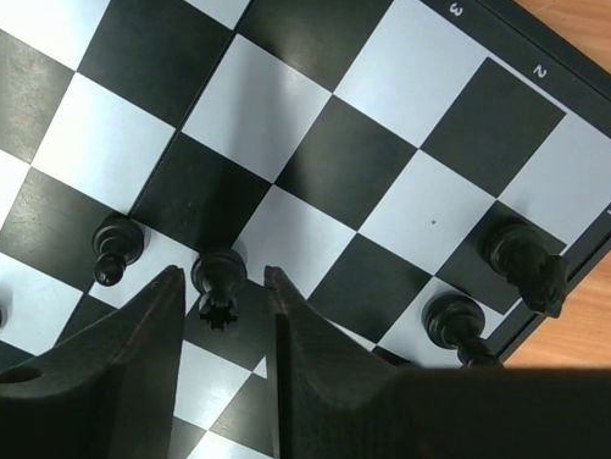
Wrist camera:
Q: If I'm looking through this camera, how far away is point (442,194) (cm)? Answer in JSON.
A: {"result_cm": 16.8}
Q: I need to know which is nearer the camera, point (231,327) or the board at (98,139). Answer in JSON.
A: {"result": "board at (98,139)"}
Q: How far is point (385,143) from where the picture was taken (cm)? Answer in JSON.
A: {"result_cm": 15.9}
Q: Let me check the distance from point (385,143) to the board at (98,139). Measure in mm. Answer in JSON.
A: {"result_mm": 84}
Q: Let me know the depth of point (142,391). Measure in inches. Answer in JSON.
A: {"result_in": 3.2}
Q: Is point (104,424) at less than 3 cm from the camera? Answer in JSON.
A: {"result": false}
